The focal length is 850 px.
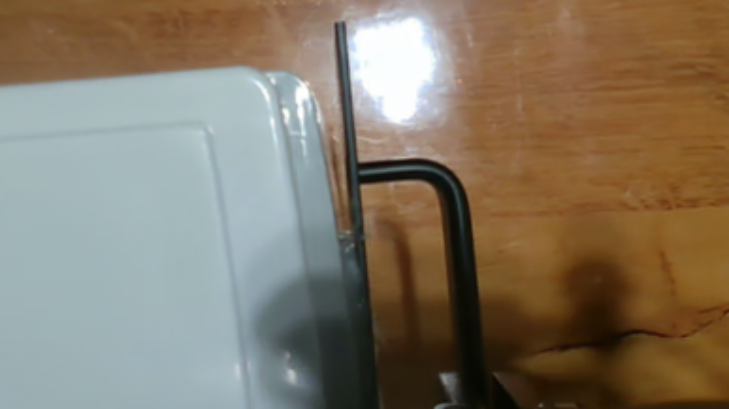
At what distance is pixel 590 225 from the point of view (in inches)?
14.77

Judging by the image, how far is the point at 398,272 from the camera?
0.38 metres

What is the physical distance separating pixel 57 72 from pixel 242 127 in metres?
0.23

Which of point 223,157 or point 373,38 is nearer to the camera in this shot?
point 223,157

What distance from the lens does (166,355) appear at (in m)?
0.17

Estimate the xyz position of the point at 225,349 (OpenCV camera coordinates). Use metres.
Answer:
(-0.029, 0.030, 0.174)

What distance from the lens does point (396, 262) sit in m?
0.38

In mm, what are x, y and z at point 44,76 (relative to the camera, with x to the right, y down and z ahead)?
(-141, -56, 371)

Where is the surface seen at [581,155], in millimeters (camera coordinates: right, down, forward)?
(94, -21, 374)

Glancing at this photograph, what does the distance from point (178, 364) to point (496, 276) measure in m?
0.22

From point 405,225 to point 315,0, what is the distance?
10.6cm

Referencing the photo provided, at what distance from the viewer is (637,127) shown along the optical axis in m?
0.37

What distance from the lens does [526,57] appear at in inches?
14.68

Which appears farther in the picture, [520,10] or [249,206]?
[520,10]

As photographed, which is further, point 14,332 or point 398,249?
point 398,249

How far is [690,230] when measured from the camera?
376mm

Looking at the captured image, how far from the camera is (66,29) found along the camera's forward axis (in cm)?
37.0

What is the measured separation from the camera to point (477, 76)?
373 mm

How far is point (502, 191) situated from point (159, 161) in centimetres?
22.6

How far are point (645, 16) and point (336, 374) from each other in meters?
0.26

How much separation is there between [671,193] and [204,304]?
26.3 cm
